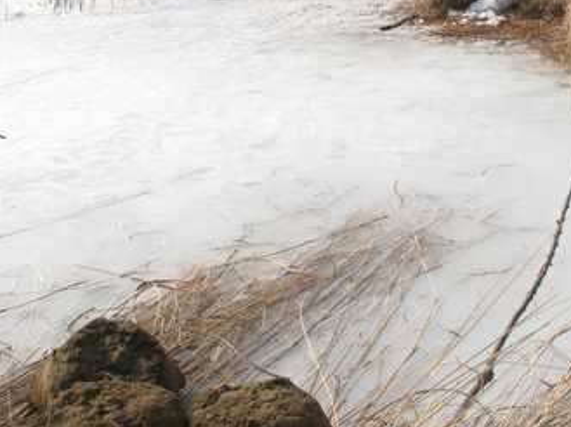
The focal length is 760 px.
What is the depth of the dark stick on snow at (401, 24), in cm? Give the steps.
Opposite edges: (378, 29), (418, 16)
True span ≈ 29.0 cm
Apparent span = sqrt((418 - 378)^2 + (29 - 16)^2) = 42 px
Depth = focal length * true span / apparent span = 760 * 29.0 / 42 = 524.8 cm
